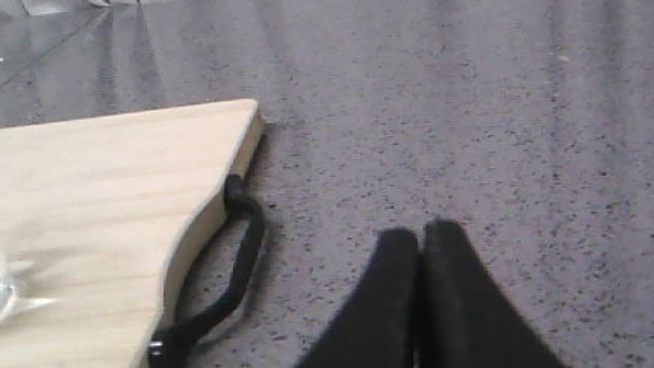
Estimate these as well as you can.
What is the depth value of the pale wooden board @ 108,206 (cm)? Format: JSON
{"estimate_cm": 31.3}
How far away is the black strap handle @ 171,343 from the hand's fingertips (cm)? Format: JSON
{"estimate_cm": 15.3}
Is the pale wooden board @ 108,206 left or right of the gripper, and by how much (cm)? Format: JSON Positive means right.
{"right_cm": -13.2}
